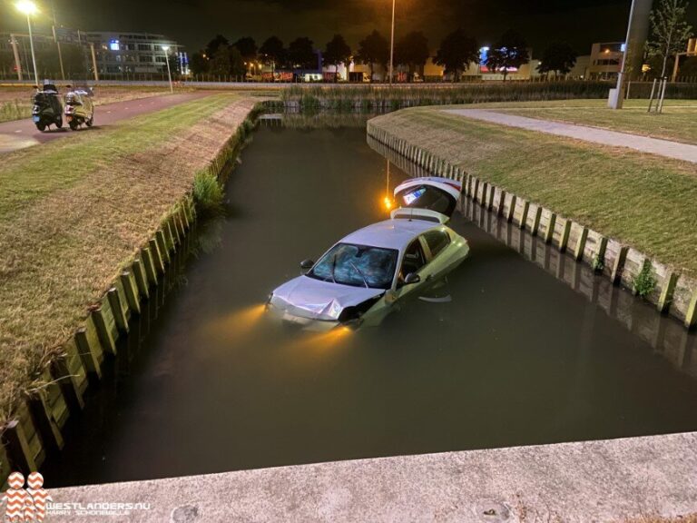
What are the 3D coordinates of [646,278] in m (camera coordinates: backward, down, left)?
(-10.51, 0.35, -6.15)

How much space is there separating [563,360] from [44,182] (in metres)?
13.2

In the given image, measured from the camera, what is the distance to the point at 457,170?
22.1 metres

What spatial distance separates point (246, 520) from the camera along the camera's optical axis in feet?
12.8

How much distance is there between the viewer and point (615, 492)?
4.11 metres

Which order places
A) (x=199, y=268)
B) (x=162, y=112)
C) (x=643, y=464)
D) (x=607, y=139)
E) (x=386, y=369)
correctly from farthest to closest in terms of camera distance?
(x=162, y=112) → (x=607, y=139) → (x=199, y=268) → (x=386, y=369) → (x=643, y=464)

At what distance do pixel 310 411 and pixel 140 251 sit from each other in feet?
21.1

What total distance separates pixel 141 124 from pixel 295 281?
20707mm

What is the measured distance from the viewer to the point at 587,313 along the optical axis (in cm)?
1055

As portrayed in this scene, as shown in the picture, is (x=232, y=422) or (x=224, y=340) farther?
(x=224, y=340)

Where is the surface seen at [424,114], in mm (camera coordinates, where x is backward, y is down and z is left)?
(-36812, -10590, -5475)

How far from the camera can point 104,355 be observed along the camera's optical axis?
8531 millimetres

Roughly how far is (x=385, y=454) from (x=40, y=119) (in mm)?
21887

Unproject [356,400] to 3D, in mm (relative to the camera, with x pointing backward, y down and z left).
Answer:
(-7488, 2047, -113)

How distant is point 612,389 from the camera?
786cm

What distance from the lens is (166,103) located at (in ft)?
146

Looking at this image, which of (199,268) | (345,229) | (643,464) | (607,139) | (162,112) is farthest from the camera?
(162,112)

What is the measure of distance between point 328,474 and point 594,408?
4.83m

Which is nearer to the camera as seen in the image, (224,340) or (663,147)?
(224,340)

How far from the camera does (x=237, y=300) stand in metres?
11.1

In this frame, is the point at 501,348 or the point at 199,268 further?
the point at 199,268

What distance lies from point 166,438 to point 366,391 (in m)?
2.87

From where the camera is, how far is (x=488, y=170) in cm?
2059
